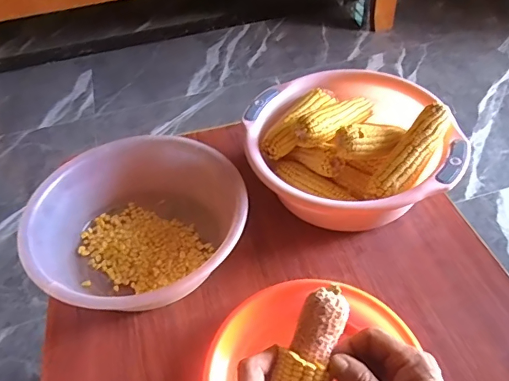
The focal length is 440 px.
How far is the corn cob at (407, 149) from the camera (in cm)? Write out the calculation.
Edge pixels: (445, 105), (373, 199)
True span ≈ 16.0 cm
Span in the image = sqrt((445 - 373)^2 + (199 - 105)^2) = 118 px
Depth = focal length * true span / span in the image = 440 * 16.0 / 118 = 59.7 cm
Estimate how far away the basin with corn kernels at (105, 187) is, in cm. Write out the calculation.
Edge pixels: (20, 221), (246, 221)
True span ≈ 31.1 cm
Span in the image = 246 - 20 = 226 px
Depth = focal length * true span / span in the image = 440 * 31.1 / 226 = 60.5 cm
